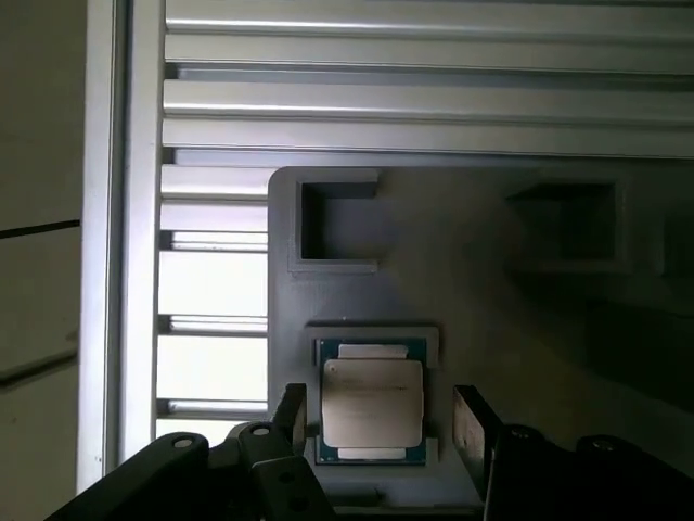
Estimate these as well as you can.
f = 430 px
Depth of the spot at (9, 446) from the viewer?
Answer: ~1.049 m
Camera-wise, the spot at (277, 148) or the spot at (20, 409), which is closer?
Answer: the spot at (277, 148)
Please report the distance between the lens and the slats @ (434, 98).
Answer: ~0.201 m
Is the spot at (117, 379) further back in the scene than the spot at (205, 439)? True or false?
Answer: true
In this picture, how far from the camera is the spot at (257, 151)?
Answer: ~0.201 m
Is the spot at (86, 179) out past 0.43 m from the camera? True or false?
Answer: false
